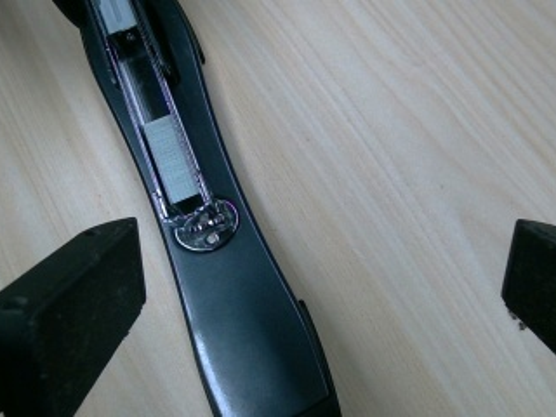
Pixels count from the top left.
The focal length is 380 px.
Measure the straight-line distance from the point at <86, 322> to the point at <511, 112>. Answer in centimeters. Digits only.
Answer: 20.2
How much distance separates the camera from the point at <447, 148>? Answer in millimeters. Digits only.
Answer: 181
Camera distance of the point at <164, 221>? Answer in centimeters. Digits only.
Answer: 16.3
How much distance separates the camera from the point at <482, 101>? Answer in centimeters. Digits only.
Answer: 18.6
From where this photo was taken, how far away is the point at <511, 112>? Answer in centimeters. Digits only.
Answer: 18.4
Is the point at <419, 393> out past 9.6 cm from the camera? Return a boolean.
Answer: True
